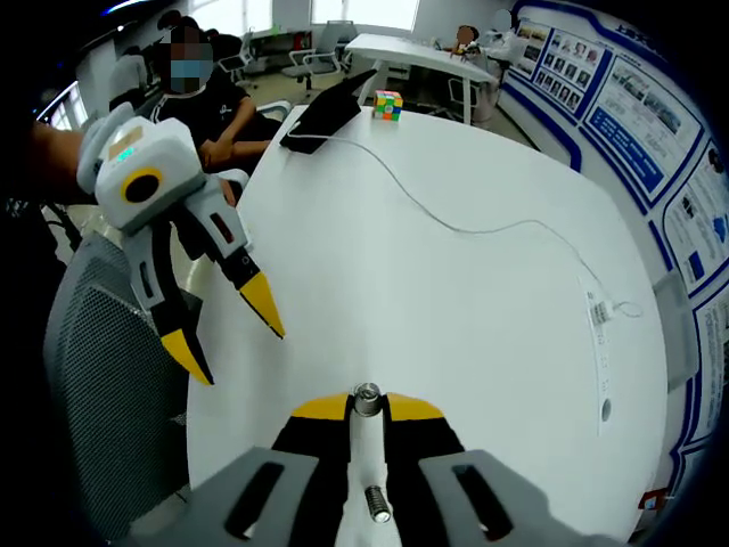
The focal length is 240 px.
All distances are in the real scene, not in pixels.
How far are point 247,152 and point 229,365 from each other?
66.8cm

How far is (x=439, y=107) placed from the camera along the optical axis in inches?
71.38

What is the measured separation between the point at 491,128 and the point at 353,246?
9.191 ft

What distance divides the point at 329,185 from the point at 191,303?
24.6 centimetres

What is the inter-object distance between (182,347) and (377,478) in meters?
0.202

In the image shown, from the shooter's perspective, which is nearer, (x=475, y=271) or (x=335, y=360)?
(x=335, y=360)

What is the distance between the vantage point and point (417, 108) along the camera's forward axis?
176.9cm

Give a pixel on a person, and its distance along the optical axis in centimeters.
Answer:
(211, 108), 48.6 centimeters

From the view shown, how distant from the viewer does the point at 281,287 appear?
0.250 m

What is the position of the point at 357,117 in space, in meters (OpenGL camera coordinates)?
(-0.025, 0.360, -0.442)

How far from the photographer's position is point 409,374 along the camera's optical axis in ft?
0.728

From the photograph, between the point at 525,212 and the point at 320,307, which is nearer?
the point at 320,307

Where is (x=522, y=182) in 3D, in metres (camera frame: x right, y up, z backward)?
(0.326, 0.208, -0.403)

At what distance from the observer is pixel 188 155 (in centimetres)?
9.5

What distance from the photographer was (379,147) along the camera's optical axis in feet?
1.269

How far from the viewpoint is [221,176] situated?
22.01 inches

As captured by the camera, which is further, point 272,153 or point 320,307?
point 272,153

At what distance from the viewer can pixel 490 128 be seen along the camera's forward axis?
6.641 feet
